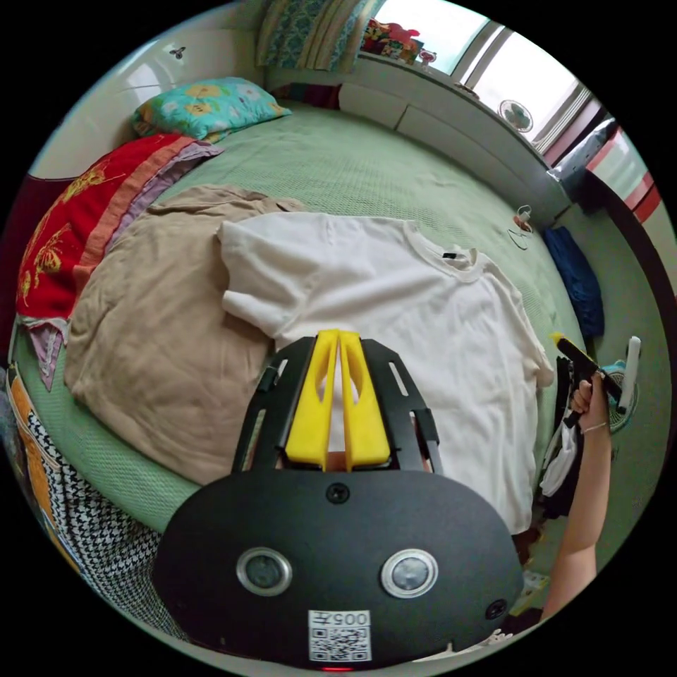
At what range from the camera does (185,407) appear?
161mm

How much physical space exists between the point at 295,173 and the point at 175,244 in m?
0.320

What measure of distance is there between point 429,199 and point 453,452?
611mm

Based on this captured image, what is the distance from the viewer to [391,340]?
0.847ft

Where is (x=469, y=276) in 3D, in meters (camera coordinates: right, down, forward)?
(0.250, -0.129, 0.331)

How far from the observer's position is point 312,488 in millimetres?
47

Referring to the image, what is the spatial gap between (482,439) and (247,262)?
0.425 meters

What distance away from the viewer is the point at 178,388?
0.160 m

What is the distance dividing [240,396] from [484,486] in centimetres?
40.2

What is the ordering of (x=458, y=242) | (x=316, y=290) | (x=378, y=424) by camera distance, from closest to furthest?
(x=378, y=424), (x=316, y=290), (x=458, y=242)

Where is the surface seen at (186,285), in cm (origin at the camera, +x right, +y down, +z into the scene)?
(-17.9, -6.5, 18.0)

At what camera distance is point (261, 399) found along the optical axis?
7.8cm

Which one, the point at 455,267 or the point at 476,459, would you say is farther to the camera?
the point at 455,267

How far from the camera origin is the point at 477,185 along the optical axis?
2.440ft

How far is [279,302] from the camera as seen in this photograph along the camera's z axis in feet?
0.711

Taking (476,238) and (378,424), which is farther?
(476,238)

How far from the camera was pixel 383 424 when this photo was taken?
0.072 metres

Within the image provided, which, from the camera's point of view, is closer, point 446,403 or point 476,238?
point 446,403

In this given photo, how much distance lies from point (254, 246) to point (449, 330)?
30.2cm

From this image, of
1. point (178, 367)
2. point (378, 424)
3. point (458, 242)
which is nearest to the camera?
point (378, 424)

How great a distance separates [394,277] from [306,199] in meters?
0.226

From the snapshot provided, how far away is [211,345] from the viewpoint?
0.591 ft

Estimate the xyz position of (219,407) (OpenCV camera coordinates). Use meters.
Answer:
(-0.128, 0.068, 0.177)
